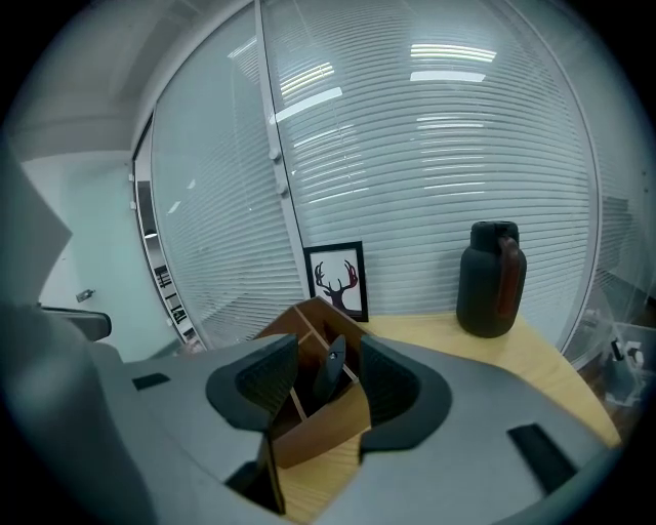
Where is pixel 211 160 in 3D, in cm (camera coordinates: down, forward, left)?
(-40.1, 46.5, 46.5)

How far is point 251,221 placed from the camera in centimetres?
47.7

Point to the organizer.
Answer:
(317,437)

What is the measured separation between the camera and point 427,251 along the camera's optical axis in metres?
0.342

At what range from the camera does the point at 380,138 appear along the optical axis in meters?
0.302

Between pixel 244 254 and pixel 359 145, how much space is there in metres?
0.506

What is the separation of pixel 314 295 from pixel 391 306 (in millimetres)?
218

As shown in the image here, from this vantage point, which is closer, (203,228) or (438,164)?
(438,164)

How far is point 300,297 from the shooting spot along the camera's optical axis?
494 mm

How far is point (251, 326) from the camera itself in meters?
0.640

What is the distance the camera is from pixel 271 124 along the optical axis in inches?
13.19

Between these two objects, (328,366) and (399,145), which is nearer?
(328,366)

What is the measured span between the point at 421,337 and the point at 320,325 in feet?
0.708

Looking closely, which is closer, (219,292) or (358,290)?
(358,290)

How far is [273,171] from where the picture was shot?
0.406m

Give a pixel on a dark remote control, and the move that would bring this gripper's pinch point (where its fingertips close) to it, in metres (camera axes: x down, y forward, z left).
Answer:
[330,376], offset (0.021, -0.022, -0.008)

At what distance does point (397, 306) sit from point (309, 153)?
1.584 ft

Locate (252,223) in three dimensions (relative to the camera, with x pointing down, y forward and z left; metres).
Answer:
(-0.126, 0.476, 0.251)

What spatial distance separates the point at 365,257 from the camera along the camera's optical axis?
397 millimetres
